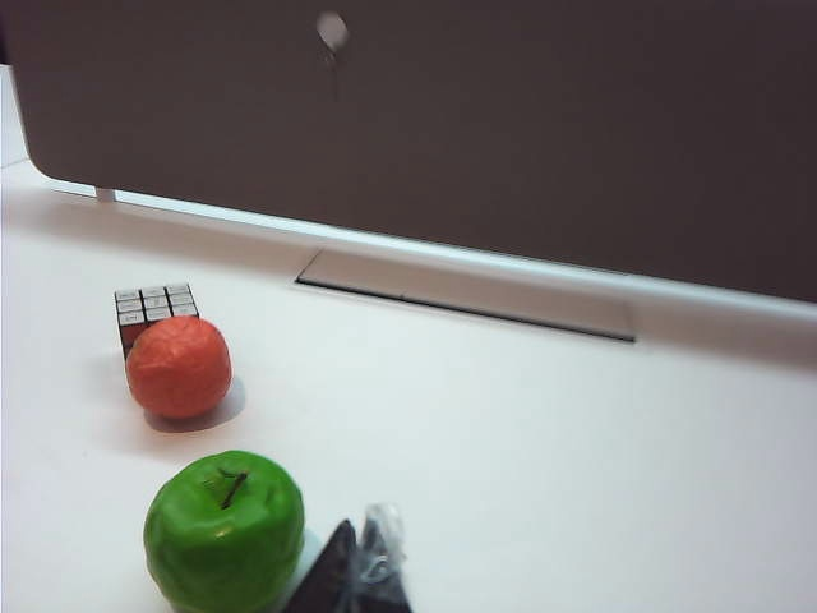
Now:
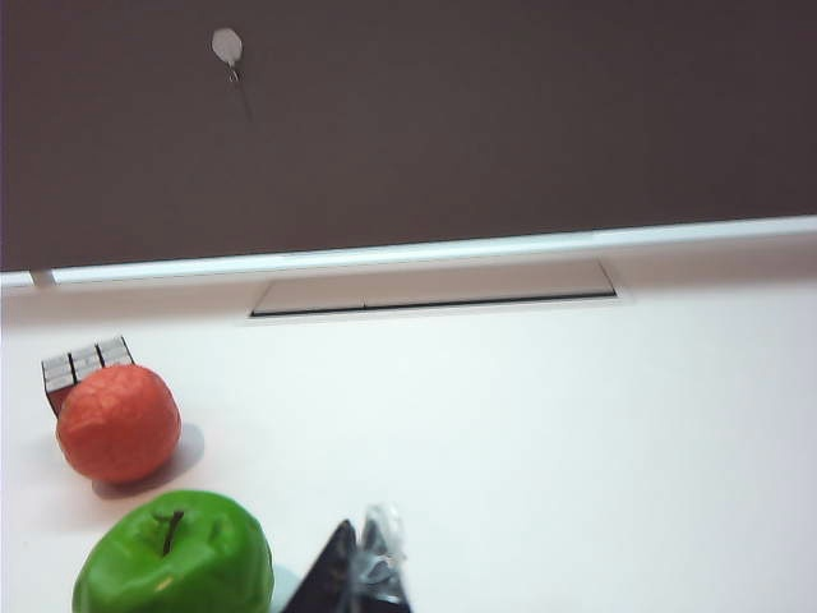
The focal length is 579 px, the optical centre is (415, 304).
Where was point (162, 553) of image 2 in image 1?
[223, 504]
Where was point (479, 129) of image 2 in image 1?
[545, 157]
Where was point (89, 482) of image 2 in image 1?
[144, 411]
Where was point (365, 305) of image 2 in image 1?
[402, 297]
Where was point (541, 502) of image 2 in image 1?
[530, 524]
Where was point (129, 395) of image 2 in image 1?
[196, 347]
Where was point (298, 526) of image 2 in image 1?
[320, 495]
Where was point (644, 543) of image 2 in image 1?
[609, 580]
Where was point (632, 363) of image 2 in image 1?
[634, 414]
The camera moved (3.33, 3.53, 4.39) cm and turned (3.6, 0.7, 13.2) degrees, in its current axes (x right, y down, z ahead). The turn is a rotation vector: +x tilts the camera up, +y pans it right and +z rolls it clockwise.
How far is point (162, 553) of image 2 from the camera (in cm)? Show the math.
Same point in image 1: (223, 504)
Lens distortion: small
With the camera's turn undone = (223, 504) rotated by (-3.6, -0.7, -13.2) degrees = (267, 587)
Parallax in x = 267 - 162 = 105 px
Pixels from centre = 267 - 415 = -148 px
Depth = (focal length * move right - pixels from centre * move ahead) / parallax = (579 * 3.33 - (-148) * 4.39) / 105 = (1928.07 - (-649.72)) / 105 = 2577.79 / 105 = 24.6 cm
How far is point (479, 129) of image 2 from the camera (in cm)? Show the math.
Same point in image 1: (545, 157)
Lens distortion: small
With the camera's turn undone = (545, 157) rotated by (-3.6, -0.7, -13.2) degrees = (504, 171)
Parallax in y = 171 - 129 = 42 px
Pixels from centre = 171 - 304 = -133 px
Depth = (focal length * move down - pixels from centre * move ahead) / parallax = (579 * 3.53 - (-133) * 4.39) / 42 = (2043.87 - (-583.87)) / 42 = 2627.74 / 42 = 62.6 cm
